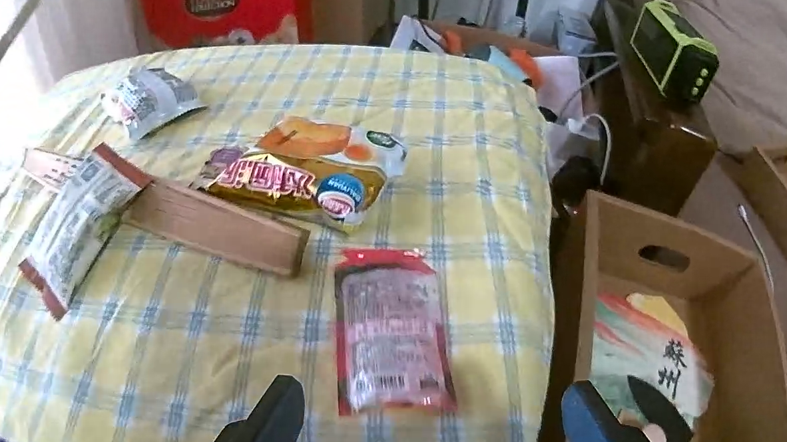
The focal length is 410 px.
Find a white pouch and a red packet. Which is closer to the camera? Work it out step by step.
White pouch: at (148, 94), depth: about 23.5 cm
Red packet: at (392, 327), depth: about 17.3 cm
Compare the depths: 17.3 < 23.5
Closer to the camera: red packet
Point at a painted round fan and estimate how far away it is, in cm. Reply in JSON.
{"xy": [650, 337], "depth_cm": 41.1}
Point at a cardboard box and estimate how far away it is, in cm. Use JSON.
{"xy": [770, 310], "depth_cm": 32.4}
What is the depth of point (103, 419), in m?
0.13
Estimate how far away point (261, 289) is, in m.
0.19
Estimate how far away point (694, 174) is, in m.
0.38
